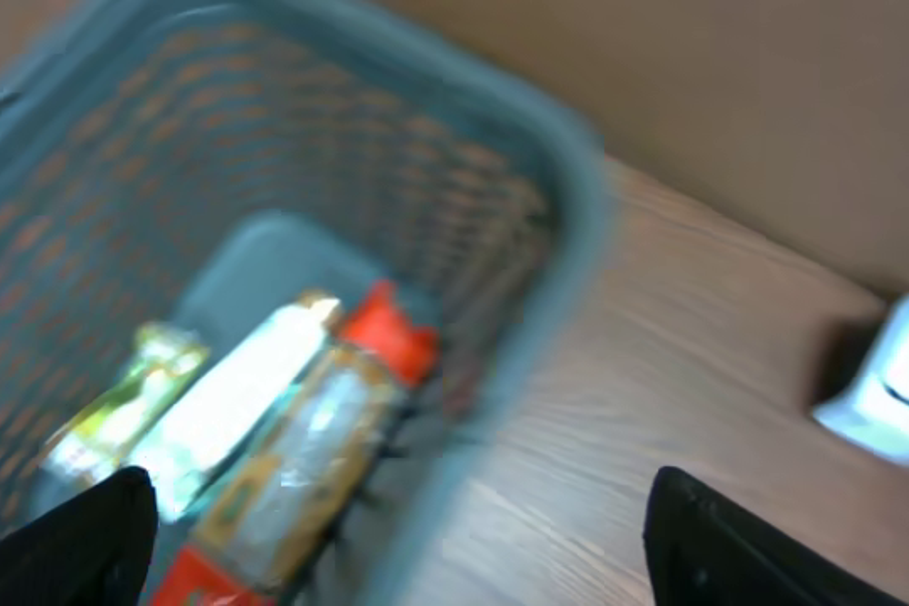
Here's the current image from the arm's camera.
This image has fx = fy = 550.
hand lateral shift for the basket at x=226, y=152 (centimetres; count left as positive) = +13.0
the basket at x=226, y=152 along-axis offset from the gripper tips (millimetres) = 366
